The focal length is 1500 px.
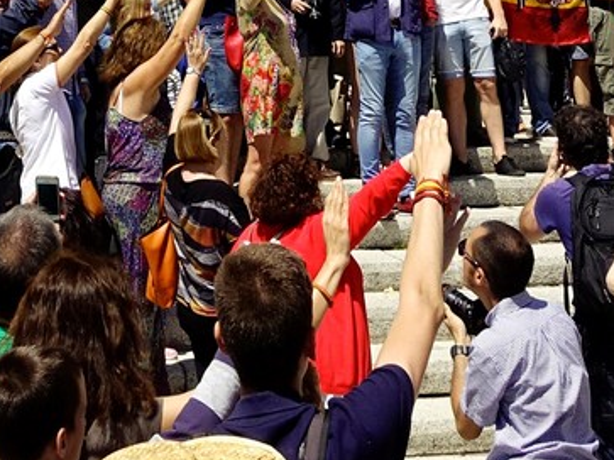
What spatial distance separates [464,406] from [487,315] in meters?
0.33

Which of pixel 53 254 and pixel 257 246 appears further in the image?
pixel 53 254

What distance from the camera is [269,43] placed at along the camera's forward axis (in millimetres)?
9151

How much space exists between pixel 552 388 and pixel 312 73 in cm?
547

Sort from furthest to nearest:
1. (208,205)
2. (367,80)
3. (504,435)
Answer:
1. (367,80)
2. (208,205)
3. (504,435)

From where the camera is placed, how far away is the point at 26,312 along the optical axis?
13.0ft

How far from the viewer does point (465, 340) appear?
540 centimetres

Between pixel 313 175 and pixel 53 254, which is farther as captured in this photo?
pixel 313 175

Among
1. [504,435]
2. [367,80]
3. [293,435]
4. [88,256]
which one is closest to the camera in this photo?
[293,435]

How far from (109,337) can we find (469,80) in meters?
8.11

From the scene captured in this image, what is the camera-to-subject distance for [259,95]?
9.10 metres

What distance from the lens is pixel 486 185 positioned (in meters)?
10.4

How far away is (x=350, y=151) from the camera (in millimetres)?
11453

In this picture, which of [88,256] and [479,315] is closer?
[88,256]

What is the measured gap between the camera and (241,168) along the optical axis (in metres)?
9.79

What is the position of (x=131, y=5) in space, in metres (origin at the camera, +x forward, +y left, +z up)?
(8.00, 0.95, 1.21)

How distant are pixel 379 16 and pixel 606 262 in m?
4.09

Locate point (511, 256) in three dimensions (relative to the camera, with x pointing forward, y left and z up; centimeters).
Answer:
(516, -69, -9)

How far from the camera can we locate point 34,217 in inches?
185

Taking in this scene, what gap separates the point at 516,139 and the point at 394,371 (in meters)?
8.73

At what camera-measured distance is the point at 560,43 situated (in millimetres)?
11388

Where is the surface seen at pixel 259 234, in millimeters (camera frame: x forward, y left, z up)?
(6025, 191, -17)

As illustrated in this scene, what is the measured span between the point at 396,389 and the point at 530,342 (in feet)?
6.07
